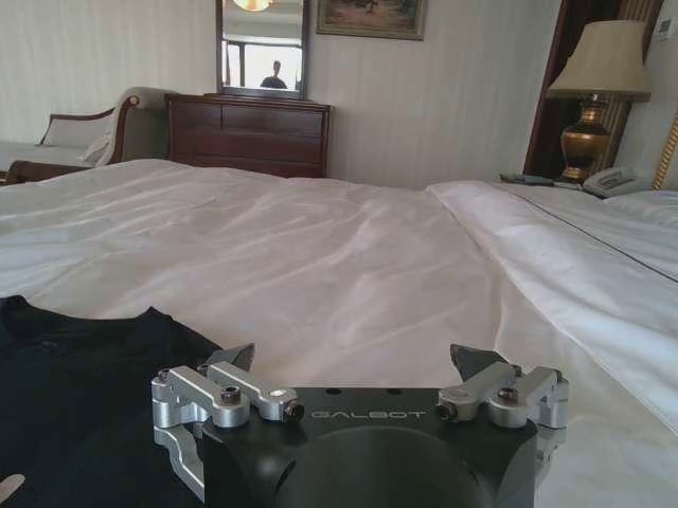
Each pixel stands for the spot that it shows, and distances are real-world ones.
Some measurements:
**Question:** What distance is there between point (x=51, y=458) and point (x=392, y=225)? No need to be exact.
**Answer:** The straight-line distance between point (x=51, y=458) and point (x=392, y=225) is 29 inches.

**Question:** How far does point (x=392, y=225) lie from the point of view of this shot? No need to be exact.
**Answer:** By my estimate, point (x=392, y=225) is 36 inches from the camera.

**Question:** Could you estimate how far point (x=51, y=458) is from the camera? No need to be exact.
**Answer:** The depth of point (x=51, y=458) is 12 inches.

